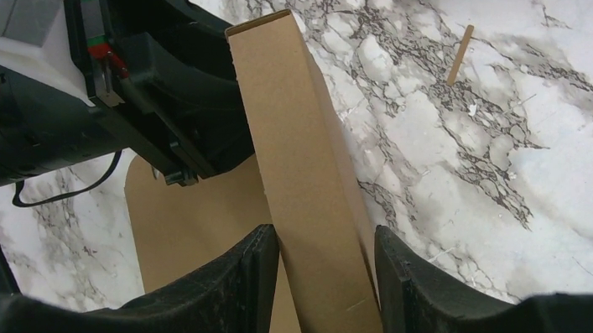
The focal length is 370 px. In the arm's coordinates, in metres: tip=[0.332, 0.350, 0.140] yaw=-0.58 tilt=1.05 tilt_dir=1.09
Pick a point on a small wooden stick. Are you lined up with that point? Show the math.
Small wooden stick: at (470, 28)
Going straight down, the gripper lands at: (325, 231)
Gap right in the picture ≈ 0.087 m
Gap up in the picture ≈ 0.155 m
Picture right, in the arm's axes = (cos(yaw), sin(yaw)) = (cos(-0.58), sin(-0.58)) = (0.836, -0.548)
Picture up, in the arm's axes = (-sin(yaw), cos(yaw)) = (0.548, 0.836)
Move = gap right * picture right + gap up * picture up = 0.087 * (0.836, -0.548) + 0.155 * (0.548, 0.836) = (0.158, 0.082) m
Goal = tip + move = (0.332, 0.350) + (0.158, 0.082) = (0.490, 0.432) m
Length of the move = sqrt(0.158^2 + 0.082^2) = 0.178 m
Lined up (within 0.02 m)? 0.178 >= 0.02, so no
